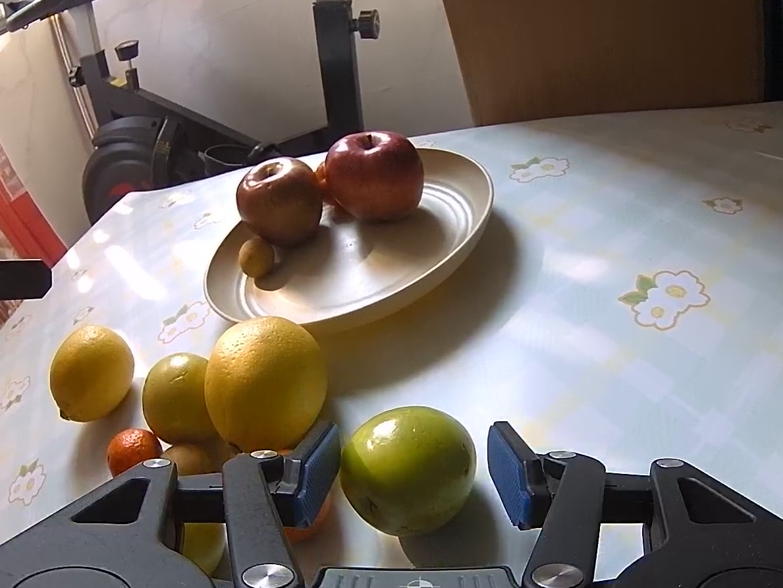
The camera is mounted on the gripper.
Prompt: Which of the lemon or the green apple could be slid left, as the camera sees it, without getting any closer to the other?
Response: The lemon.

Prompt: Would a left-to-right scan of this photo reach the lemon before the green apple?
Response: Yes.

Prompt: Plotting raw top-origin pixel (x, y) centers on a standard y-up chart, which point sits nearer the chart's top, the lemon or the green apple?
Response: The green apple.

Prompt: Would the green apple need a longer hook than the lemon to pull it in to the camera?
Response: No.

